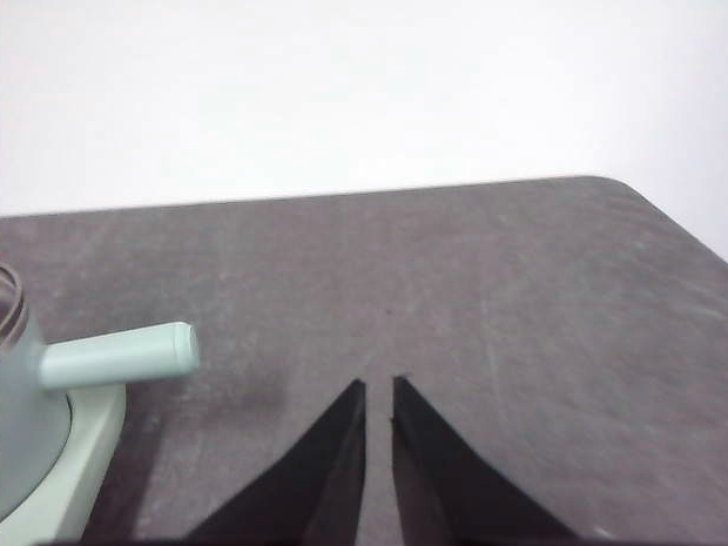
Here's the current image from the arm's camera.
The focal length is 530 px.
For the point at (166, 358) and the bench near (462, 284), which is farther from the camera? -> bench near (462, 284)
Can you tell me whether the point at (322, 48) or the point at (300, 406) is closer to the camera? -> point at (300, 406)
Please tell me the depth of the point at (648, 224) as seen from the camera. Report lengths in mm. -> 667
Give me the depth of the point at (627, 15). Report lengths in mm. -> 678
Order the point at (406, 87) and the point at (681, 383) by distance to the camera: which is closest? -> point at (681, 383)
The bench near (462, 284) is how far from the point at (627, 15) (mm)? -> 435
